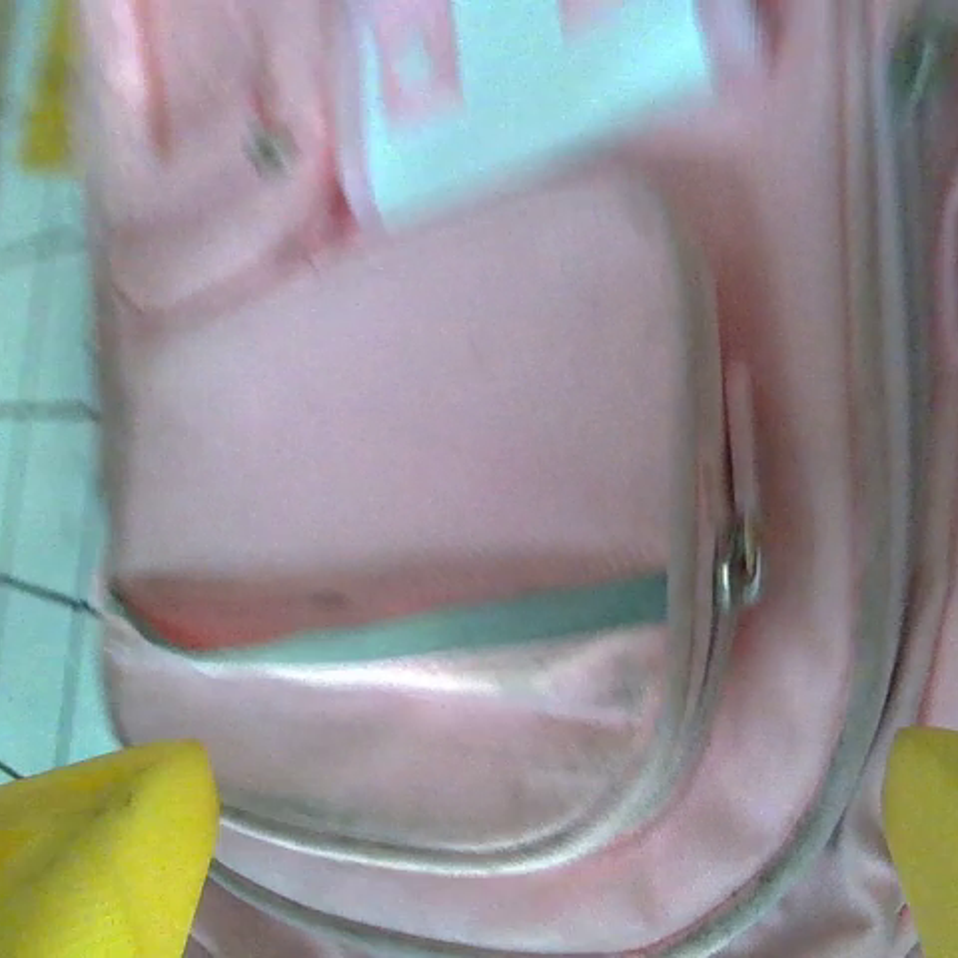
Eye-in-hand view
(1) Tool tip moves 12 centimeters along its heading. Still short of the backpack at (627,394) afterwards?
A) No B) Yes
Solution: A
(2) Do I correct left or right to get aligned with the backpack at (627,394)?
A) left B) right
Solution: B
